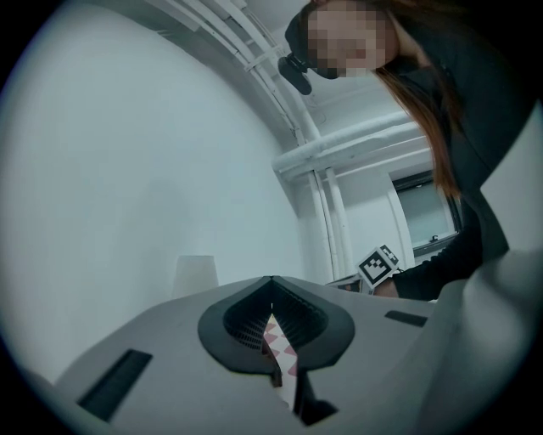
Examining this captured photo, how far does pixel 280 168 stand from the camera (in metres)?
1.270

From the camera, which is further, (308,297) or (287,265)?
(287,265)

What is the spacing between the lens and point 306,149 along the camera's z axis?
42.60 inches

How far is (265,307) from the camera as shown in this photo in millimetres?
90

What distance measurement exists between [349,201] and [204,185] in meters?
1.325

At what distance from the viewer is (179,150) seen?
0.478 m

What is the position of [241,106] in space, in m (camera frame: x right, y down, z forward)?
(-0.292, -1.094, 1.027)

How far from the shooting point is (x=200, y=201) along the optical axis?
54.0cm

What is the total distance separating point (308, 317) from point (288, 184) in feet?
4.940

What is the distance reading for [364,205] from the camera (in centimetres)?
114.4

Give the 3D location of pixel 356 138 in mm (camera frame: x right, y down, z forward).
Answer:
(745, -676, 892)

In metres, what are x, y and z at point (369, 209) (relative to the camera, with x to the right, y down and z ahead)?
(0.995, -0.074, 1.110)

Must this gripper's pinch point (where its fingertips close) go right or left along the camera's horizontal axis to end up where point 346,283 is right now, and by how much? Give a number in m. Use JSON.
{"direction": "right", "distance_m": 0.174}

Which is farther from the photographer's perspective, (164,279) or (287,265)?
(287,265)

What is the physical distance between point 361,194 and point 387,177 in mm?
355

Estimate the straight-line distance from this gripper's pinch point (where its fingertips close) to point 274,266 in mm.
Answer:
848

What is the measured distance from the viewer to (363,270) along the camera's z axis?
231mm

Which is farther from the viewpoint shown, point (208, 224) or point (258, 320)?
point (208, 224)

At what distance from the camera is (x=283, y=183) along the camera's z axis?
1.405m

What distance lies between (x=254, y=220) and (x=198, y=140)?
583 mm

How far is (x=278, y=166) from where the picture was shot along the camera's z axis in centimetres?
125.1

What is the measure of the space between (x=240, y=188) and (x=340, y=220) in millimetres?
897

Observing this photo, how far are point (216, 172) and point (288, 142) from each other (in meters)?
1.374

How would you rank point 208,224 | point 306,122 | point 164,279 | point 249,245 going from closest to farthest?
1. point 164,279
2. point 208,224
3. point 249,245
4. point 306,122

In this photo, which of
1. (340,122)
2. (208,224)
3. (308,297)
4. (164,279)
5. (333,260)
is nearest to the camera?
(308,297)

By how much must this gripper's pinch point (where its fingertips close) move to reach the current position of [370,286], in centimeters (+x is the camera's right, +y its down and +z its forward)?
(19.7, 9.1, 9.6)

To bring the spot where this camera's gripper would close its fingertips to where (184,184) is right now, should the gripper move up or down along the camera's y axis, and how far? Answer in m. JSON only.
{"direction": "up", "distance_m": 0.191}
